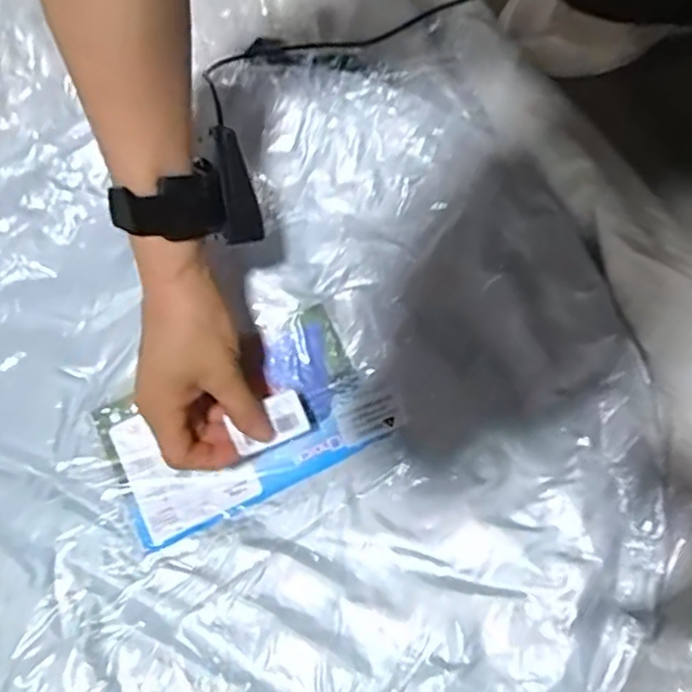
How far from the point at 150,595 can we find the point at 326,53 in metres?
0.419

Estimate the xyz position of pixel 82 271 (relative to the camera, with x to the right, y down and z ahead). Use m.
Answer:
(-0.199, -0.056, 0.500)

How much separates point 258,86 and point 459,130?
16.1 centimetres

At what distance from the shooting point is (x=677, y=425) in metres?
0.433

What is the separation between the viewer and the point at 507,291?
0.470m

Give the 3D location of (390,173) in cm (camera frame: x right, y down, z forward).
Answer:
(3.4, -13.1, 50.2)

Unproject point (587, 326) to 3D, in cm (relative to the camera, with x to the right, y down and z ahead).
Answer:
(16.6, -1.3, 45.6)

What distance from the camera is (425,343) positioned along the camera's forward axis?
0.473 meters

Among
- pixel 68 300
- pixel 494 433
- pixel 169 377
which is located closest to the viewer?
pixel 169 377

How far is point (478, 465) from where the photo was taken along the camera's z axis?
1.443 feet

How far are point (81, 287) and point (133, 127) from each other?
0.197 m

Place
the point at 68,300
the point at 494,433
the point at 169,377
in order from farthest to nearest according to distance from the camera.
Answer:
the point at 68,300
the point at 494,433
the point at 169,377

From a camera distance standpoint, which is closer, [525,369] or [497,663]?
[497,663]

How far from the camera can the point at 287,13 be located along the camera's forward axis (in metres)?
0.553

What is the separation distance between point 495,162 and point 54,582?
41.7 cm

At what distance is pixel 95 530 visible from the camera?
0.435 metres

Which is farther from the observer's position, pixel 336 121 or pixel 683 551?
pixel 336 121

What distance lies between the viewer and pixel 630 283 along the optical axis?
1.484 ft

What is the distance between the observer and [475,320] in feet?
1.542

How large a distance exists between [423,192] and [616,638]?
0.325 metres

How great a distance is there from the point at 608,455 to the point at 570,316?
0.097 metres

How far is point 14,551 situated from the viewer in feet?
1.415

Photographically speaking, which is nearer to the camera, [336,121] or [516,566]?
[516,566]
